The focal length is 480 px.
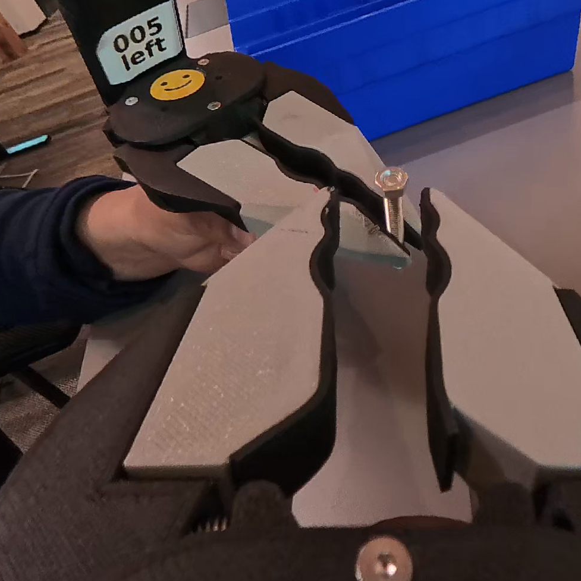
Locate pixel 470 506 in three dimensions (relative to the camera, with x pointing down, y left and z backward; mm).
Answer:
(84, -73, -189)

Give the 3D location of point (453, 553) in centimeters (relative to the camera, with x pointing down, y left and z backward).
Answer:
(2.7, -1.8, -5.2)

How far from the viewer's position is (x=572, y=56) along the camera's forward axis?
344 mm

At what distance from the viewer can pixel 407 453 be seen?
0.213 m

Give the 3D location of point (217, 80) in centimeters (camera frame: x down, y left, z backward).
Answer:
(-10.0, 3.2, -22.6)

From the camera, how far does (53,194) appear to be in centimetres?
35.0

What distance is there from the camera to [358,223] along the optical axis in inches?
6.52

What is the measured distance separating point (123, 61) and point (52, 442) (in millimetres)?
198

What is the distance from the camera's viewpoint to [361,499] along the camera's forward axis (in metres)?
0.210

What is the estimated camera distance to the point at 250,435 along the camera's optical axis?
0.235 feet

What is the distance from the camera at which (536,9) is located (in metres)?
0.311

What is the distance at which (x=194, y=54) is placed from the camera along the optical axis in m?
0.712

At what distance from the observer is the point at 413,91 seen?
35.7cm
